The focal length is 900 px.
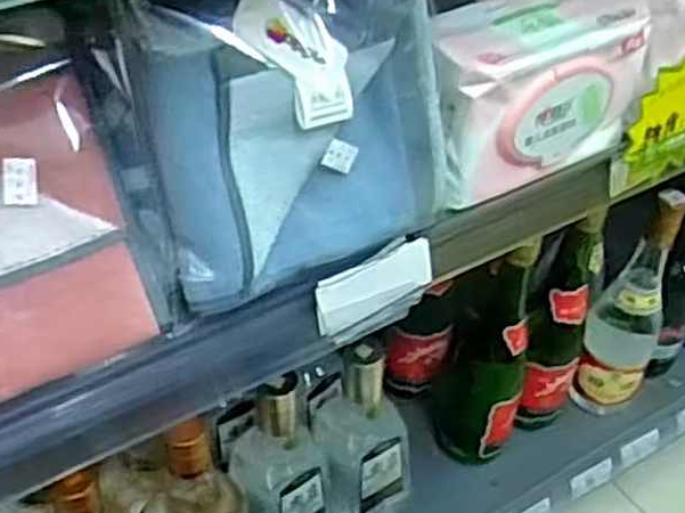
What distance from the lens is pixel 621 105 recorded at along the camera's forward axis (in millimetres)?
678

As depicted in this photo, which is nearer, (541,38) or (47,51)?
(47,51)

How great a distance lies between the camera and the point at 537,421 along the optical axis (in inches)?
38.15

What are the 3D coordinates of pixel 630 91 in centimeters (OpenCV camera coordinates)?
(21.3, -12.1, 67.4)

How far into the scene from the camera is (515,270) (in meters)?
0.789

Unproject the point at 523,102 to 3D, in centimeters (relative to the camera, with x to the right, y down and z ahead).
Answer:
(11.7, -10.0, 59.2)

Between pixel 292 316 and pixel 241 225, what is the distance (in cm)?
8.0

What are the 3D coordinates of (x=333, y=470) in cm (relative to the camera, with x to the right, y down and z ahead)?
(-0.8, 18.2, 75.8)

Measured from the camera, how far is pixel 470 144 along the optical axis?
23.37 inches

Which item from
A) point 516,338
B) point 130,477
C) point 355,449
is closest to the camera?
point 130,477

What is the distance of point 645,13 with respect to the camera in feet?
2.127

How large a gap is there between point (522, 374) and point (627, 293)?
5.80 inches

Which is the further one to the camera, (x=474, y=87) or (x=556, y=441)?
(x=556, y=441)

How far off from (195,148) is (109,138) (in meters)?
0.053

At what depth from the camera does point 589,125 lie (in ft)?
2.133

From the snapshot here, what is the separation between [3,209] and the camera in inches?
18.12

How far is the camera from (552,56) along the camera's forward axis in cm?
58.6

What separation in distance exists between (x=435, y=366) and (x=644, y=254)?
242 millimetres

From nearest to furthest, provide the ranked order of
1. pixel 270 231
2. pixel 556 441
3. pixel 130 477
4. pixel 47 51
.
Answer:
pixel 47 51 < pixel 270 231 < pixel 130 477 < pixel 556 441

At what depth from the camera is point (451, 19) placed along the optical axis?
0.616 m

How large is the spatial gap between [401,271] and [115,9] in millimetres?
230

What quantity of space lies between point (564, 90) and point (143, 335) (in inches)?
12.55

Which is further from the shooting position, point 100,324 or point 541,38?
point 541,38
